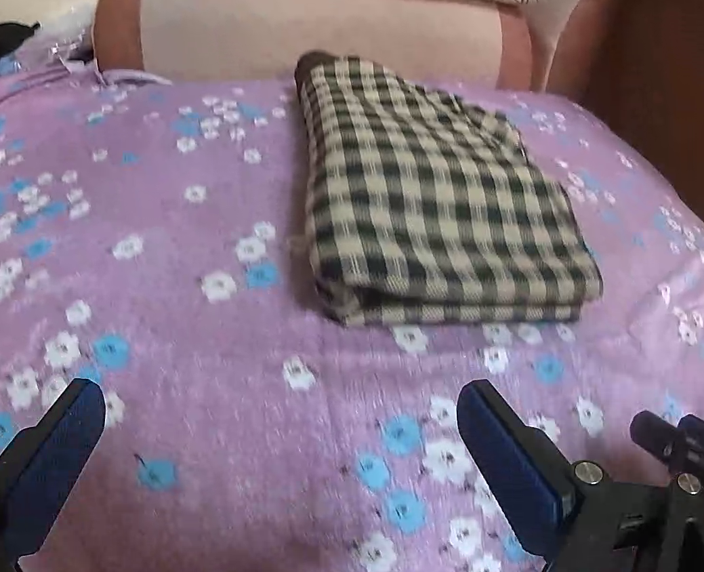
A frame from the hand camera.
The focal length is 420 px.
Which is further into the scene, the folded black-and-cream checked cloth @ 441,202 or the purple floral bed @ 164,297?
The folded black-and-cream checked cloth.
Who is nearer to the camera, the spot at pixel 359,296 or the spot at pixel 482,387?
The spot at pixel 482,387.
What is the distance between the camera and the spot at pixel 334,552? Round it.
Roughly 17 cm.
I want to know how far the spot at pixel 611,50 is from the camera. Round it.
Roughly 65 cm.
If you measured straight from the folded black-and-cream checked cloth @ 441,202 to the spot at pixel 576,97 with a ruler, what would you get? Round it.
Roughly 72 cm.
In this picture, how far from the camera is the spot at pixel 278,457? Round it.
Roughly 20 cm.
